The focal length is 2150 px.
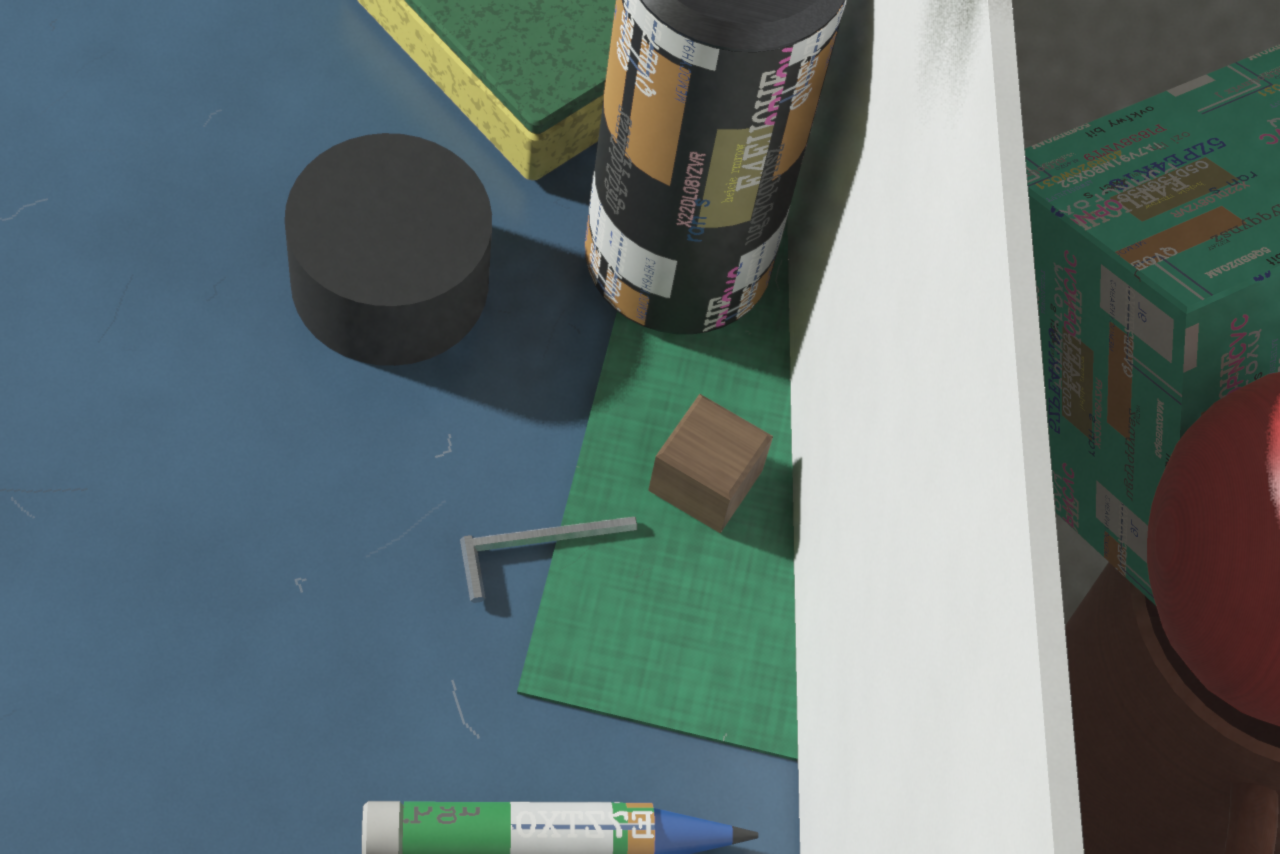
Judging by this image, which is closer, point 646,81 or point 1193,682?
point 646,81

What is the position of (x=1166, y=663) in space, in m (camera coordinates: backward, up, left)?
(-0.454, -0.050, -0.111)

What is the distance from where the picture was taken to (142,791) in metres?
0.525

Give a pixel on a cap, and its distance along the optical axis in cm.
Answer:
[388, 248], 56.8 cm

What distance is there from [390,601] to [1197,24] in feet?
0.882

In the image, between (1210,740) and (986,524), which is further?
(1210,740)

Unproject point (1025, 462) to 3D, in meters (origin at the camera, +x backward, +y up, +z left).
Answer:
(-0.336, -0.006, -0.060)

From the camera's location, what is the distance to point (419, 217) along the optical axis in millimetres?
573

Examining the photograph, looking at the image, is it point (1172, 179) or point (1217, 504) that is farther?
point (1172, 179)

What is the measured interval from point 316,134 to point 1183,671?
0.284 metres

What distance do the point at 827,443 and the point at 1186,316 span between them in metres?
0.147

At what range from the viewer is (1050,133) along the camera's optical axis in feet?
2.082

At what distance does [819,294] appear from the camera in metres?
0.552

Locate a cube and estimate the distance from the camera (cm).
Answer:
(709,463), 55.5 cm

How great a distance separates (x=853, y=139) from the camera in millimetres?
513

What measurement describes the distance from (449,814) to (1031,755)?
223mm

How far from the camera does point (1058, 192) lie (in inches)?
16.68

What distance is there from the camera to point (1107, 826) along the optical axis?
0.511 meters

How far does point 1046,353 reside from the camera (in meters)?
0.445
